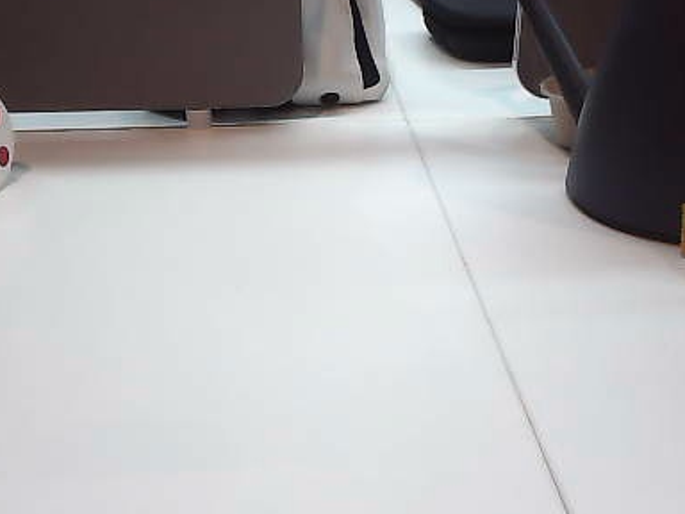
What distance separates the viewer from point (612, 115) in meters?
0.544

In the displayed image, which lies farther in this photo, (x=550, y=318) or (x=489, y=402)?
(x=550, y=318)

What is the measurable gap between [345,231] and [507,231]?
0.112 m

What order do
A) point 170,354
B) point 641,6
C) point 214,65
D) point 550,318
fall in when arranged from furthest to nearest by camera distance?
1. point 214,65
2. point 641,6
3. point 550,318
4. point 170,354

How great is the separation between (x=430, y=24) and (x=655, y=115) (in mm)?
570

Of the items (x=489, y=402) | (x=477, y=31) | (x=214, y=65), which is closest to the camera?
(x=489, y=402)

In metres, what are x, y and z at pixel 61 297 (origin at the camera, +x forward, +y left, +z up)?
(0.484, 0.168, -0.024)

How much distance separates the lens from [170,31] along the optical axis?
2.352 ft

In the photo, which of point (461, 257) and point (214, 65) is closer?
point (461, 257)

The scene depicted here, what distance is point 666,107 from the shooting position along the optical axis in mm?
513

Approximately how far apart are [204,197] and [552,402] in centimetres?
32.5

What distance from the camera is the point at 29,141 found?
73.7 cm

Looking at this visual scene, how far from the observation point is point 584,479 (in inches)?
13.58

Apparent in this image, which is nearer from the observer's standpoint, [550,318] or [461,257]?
[550,318]

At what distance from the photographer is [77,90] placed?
73.8 cm

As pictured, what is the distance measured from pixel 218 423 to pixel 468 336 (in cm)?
14.5

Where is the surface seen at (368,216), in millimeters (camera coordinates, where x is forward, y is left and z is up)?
(583, -19, 29)

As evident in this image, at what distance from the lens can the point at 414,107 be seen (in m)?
0.817

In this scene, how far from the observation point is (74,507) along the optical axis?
0.333 m

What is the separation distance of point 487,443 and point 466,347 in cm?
7.7

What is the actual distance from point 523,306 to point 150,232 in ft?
0.848

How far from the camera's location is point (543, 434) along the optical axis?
371 millimetres

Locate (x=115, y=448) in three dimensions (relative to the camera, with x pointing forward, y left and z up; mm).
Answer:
(364, 101, -85)
